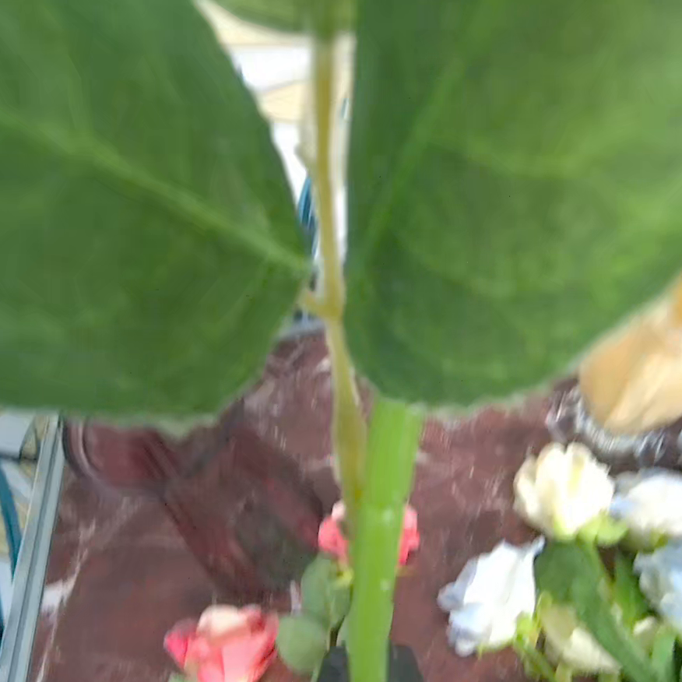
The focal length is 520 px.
**How much distance separates the camera from the pink flower @ [219, 646]? Measure in cm. No need to be exact. Tell me briefly.**
Close to 36 cm.

**gripper aperture needed for the pink flower @ [219, 646]? Measure in cm. No need to be exact. Tell me briefly.**
Probably around 6 cm.

